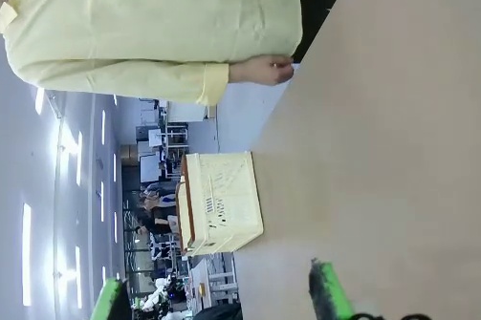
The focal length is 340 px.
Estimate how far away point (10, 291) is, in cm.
272.5
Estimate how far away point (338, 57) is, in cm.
52.6
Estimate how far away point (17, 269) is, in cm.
297.1
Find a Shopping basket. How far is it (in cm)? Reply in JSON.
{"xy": [218, 199], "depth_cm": 94.9}
